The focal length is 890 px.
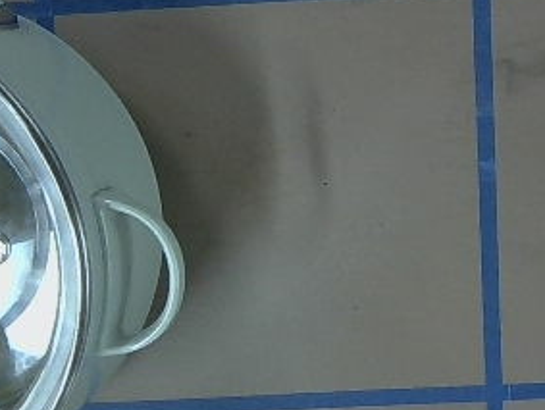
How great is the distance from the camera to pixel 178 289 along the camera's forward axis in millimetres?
398

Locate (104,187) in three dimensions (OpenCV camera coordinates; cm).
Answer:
(-7.5, -0.8, 41.3)

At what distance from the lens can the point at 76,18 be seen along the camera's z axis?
1.654 feet

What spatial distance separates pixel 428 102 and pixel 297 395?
0.187 m

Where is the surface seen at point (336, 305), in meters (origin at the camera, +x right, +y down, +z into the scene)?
(0.037, 0.058, 0.516)

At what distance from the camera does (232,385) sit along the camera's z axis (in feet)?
1.752

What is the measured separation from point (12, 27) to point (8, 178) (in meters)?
0.075

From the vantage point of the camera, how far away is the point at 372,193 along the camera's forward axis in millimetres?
500

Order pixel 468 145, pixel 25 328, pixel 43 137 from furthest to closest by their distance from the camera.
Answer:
pixel 468 145 > pixel 25 328 > pixel 43 137

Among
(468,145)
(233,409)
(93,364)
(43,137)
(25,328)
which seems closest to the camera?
(43,137)

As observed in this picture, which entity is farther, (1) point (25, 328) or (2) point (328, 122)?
(2) point (328, 122)

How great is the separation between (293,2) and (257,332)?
19.0 cm

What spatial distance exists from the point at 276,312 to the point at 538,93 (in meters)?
0.194

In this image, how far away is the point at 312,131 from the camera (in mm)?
498

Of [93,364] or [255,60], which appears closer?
[93,364]

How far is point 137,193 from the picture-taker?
1.472 ft

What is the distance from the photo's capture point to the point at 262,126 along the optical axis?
1.644 ft

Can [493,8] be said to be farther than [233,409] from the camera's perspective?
No

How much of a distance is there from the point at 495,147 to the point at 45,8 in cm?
26.2

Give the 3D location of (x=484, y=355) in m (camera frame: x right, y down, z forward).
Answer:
(0.122, 0.087, 0.509)

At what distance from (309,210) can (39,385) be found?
17.4 centimetres

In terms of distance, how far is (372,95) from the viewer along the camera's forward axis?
0.489 metres

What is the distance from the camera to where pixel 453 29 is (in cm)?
47.5
